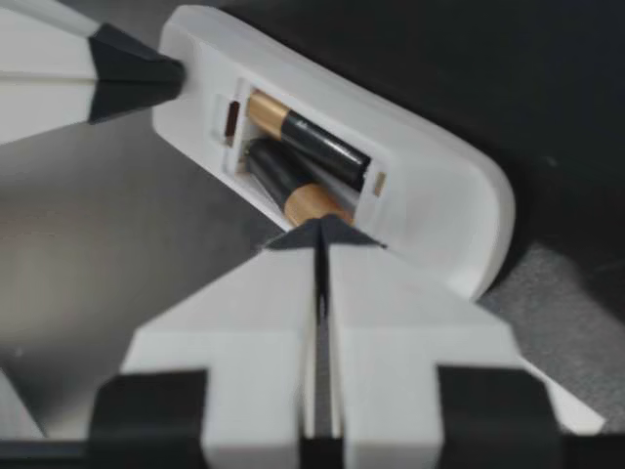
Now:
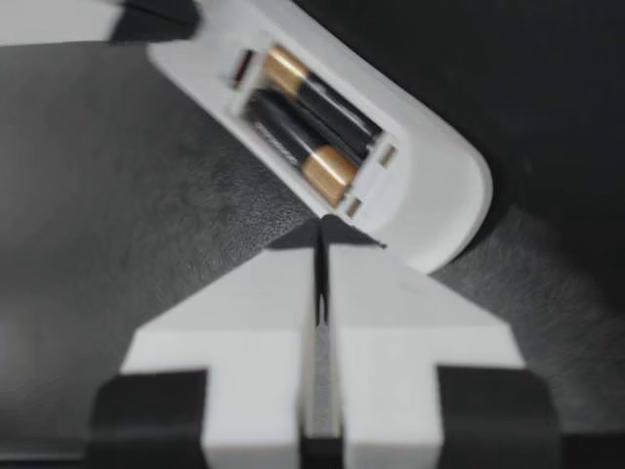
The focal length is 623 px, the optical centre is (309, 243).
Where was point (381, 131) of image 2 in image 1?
[369, 158]
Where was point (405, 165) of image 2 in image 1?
[398, 190]
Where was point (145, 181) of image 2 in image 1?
[190, 251]
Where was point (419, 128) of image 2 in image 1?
[406, 145]
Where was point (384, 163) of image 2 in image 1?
[377, 193]
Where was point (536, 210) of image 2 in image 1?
[570, 211]
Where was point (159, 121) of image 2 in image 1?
[190, 189]
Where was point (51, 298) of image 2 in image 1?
hidden
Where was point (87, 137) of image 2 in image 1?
[137, 217]
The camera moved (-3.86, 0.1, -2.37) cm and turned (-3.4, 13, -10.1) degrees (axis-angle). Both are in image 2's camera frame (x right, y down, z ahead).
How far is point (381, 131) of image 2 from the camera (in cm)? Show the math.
Match in image 1: (369, 158)
Lens distortion: small
Without the rotation = (369, 158) rotated by (3.4, -13, 10.1) degrees = (245, 119)
Parallax in x = 245 - 381 = -136 px
Pixels from centre = 245 - 309 = -64 px
Depth = (focal length · move right - pixels from centre · move ahead) / parallax = (623 · (-3.86) - (-64) · (-2.37)) / (-136) = (-2404.78 - 151.68) / (-136) = -2556.46 / (-136) = 18.8 cm
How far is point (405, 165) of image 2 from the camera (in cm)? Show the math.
Match in image 1: (398, 190)
Lens distortion: small
Without the rotation = (398, 190) rotated by (3.4, -13, 10.1) degrees = (268, 157)
Parallax in x = 268 - 405 = -137 px
Pixels from centre = 268 - 309 = -41 px
Depth = (focal length · move right - pixels from centre · move ahead) / parallax = (623 · (-3.86) - (-41) · (-2.37)) / (-137) = (-2404.78 - 97.17) / (-137) = -2501.95 / (-137) = 18.3 cm
